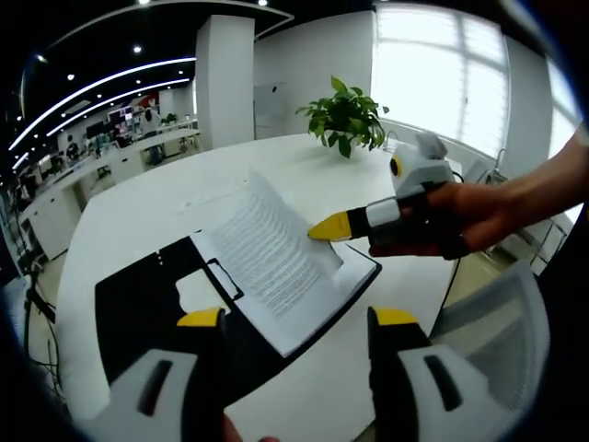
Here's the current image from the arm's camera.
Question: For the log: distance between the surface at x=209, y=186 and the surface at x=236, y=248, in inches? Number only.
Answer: 13.4

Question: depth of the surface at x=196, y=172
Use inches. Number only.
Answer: 27.1

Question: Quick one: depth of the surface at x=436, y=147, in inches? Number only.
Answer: 6.7

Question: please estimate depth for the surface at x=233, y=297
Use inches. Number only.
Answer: 9.9

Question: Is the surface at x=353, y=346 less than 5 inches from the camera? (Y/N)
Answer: N

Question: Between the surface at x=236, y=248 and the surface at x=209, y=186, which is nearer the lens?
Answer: surface at x=236, y=248

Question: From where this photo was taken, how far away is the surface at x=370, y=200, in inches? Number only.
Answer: 20.4

